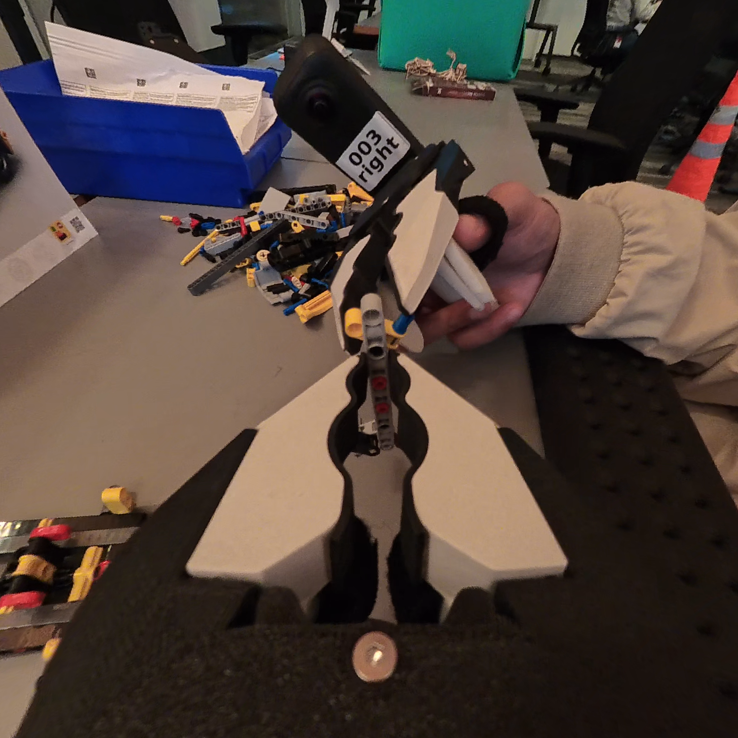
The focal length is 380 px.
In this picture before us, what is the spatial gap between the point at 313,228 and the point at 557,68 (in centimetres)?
649.5

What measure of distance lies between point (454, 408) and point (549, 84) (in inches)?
238.47

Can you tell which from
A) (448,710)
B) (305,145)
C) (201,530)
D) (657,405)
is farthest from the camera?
(305,145)

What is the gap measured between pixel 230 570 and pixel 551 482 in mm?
65

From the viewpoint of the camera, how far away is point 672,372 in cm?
31.6

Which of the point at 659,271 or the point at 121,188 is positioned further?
the point at 121,188

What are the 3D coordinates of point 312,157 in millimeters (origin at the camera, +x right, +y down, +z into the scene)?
(-86, -324, 617)

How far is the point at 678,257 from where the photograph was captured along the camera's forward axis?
0.26 meters

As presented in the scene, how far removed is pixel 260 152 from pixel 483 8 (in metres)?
0.98

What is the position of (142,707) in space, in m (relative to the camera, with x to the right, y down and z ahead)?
(-0.027, 0.040, 0.044)

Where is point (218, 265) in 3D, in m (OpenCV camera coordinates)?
(-0.137, -0.092, 0.362)

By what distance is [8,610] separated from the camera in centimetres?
15.4

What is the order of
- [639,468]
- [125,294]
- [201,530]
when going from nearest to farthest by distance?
[201,530], [639,468], [125,294]

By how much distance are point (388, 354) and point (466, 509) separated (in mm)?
70

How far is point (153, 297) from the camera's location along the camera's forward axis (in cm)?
34.9

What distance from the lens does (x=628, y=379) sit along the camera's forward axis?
26.2cm

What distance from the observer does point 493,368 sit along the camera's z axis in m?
0.30

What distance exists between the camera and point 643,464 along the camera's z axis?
0.21 metres

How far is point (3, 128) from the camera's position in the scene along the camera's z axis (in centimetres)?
34.3

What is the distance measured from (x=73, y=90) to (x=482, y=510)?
73.0 centimetres

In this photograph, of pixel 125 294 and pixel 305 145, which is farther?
pixel 305 145

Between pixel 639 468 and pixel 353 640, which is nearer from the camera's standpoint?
pixel 353 640

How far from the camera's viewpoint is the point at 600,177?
0.97 meters
